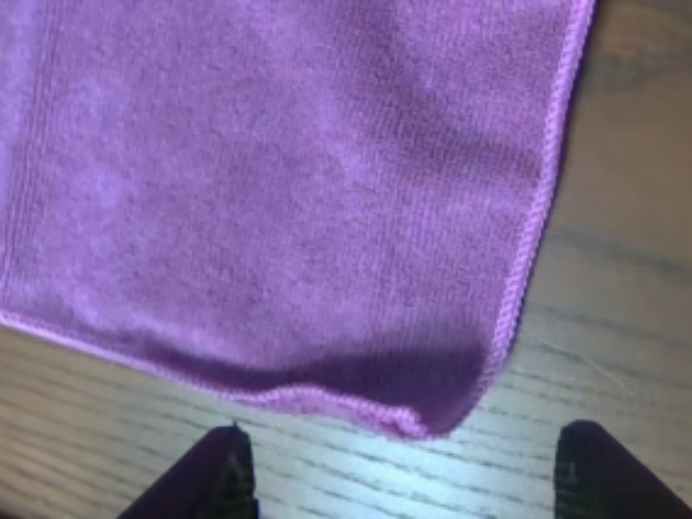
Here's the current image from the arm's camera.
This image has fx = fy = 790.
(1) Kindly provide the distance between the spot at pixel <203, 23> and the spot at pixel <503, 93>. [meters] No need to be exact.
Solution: ~0.09 m.
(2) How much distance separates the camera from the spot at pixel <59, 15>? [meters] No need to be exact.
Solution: ~0.25 m.
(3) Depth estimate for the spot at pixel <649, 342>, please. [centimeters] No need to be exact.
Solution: ~21 cm.
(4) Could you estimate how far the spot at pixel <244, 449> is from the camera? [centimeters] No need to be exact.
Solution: ~9 cm.
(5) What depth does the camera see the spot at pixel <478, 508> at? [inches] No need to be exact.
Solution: ~9 in.
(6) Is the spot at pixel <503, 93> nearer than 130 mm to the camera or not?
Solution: No.
